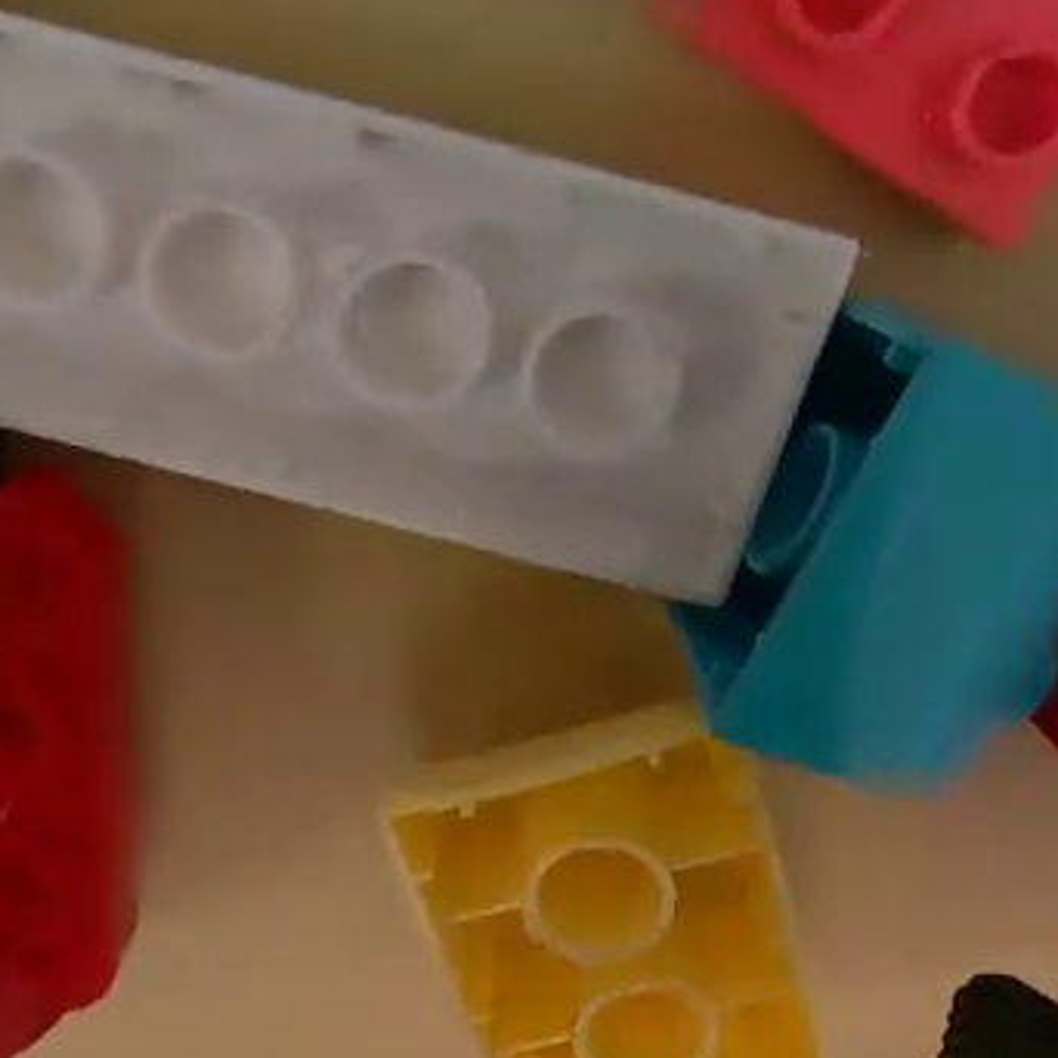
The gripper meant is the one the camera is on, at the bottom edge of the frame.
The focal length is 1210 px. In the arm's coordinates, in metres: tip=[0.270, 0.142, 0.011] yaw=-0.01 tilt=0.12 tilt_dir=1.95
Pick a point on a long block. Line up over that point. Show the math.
Long block: pixel (218, 295)
Going straight down, the gripper lands at: (409, 915)
Gap right in the image ~ -0.016 m
Gap up in the image ~ 0.055 m
Image right, in the arm's axes = (cos(yaw), sin(yaw)) = (cos(-0.01), sin(-0.01)) = (1.000, -0.010)
Image up, in the arm's axes = (-sin(yaw), cos(yaw)) = (0.010, 1.000)
Move = gap right * image right + gap up * image up = -0.016 * (1.000, -0.010) + 0.055 * (0.010, 1.000) = (-0.015, 0.055) m
Target = tip + move = (0.270, 0.142) + (-0.015, 0.055) = (0.255, 0.197) m
Distance to move = sqrt((-0.015)**2 + 0.055**2) = 0.057 m
Already lined up (within 0.02 m)? 0.057 >= 0.02, so no
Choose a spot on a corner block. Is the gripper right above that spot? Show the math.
Corner block: pixel (957, 558)
Going straight down, the gripper lands at: (409, 915)
Gap right in the image ~ 0.041 m
Gap up in the image ~ 0.038 m
Image right, in the arm's axes = (cos(yaw), sin(yaw)) = (cos(-0.01), sin(-0.01)) = (1.000, -0.010)
Image up, in the arm's axes = (-sin(yaw), cos(yaw)) = (0.010, 1.000)
Move = gap right * image right + gap up * image up = 0.041 * (1.000, -0.010) + 0.038 * (0.010, 1.000) = (0.041, 0.038) m
Target = tip + move = (0.270, 0.142) + (0.041, 0.038) = (0.311, 0.180) m
Distance to move = sqrt(0.041**2 + 0.038**2) = 0.056 m
Lined up (within 0.02 m)? 0.056 >= 0.02, so no
